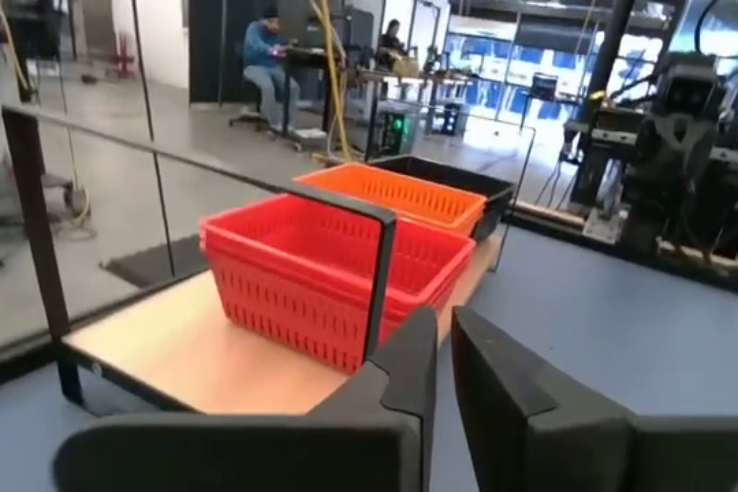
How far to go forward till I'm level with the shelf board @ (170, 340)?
147 millimeters.
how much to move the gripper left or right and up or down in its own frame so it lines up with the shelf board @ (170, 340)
To center the shelf board @ (170, 340) on the tool axis, the gripper moves 157 millimeters left and 95 millimeters down.
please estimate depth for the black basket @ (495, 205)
About 486 millimeters.
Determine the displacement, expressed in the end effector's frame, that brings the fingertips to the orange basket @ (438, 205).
Shift 27 millimeters right, 55 millimeters down and 338 millimeters forward.
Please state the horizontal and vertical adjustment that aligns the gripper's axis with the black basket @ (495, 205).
To center the black basket @ (495, 205) on the tool axis, the gripper moves 93 millimeters right and 64 millimeters down.
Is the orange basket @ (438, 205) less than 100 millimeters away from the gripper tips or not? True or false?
false
